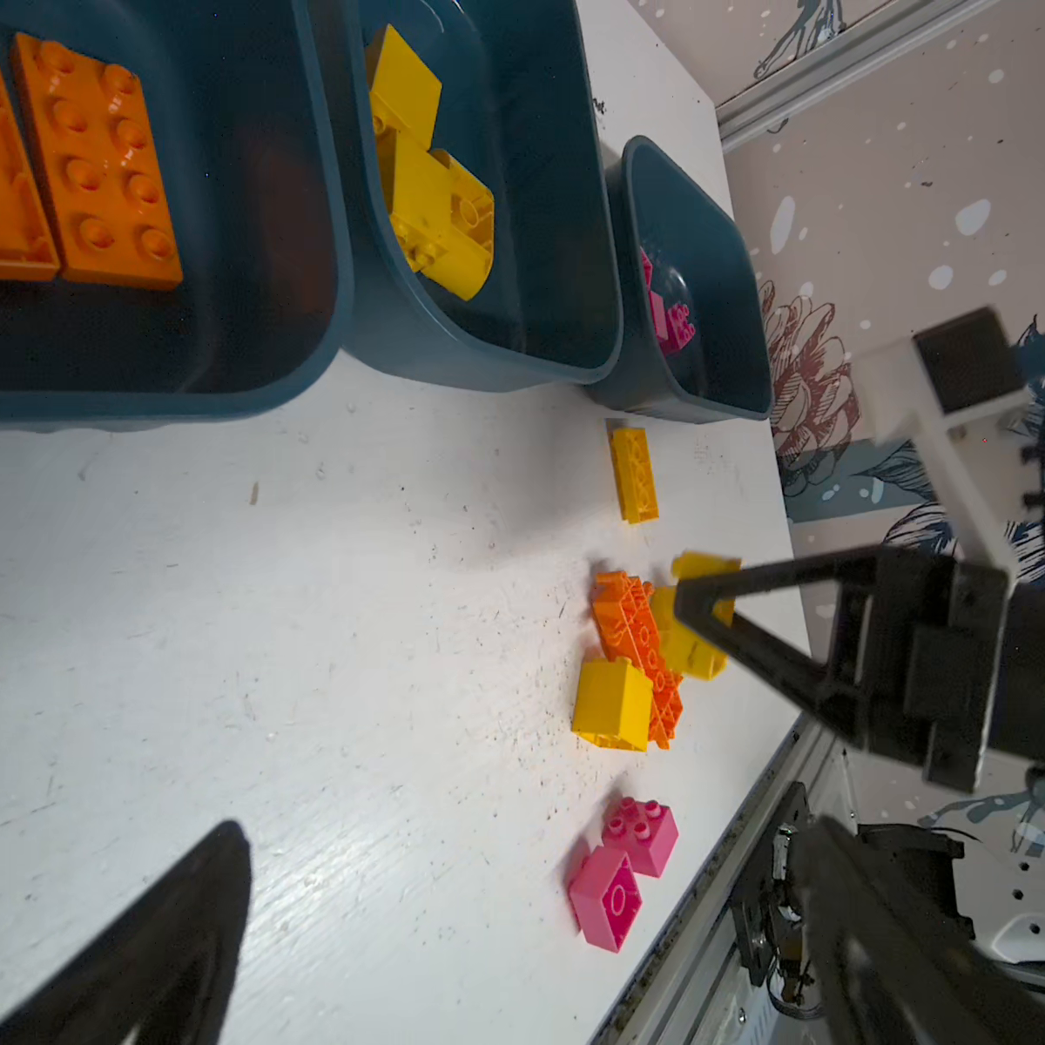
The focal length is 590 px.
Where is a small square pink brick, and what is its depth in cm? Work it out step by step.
Pixel: (640, 829)
Opposite edges: (608, 820), (672, 848)
Apparent size = √((672 - 608)² + (848 - 820)²) = 70 px
True size ≈ 3.8 cm
Distance = focal length × true size / apparent size = 590 × 3.8 / 70 = 32.0 cm
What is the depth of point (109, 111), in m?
0.18
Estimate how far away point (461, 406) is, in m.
0.30
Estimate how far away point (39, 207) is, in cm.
16.0
